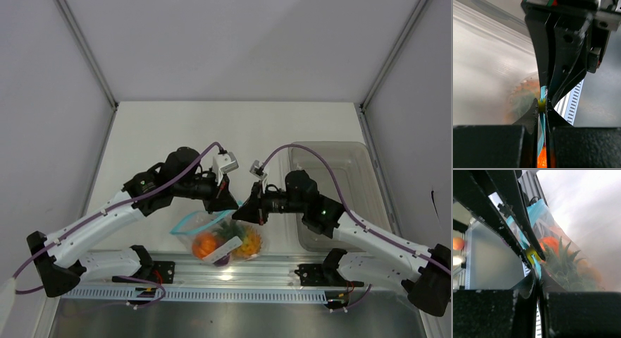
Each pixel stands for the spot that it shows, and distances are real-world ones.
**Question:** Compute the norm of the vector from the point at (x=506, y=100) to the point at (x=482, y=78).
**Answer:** 84 mm

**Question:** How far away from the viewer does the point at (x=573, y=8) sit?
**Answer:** 98 mm

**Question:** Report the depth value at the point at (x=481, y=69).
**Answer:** 375 mm

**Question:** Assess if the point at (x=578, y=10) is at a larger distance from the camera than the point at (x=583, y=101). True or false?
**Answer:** false

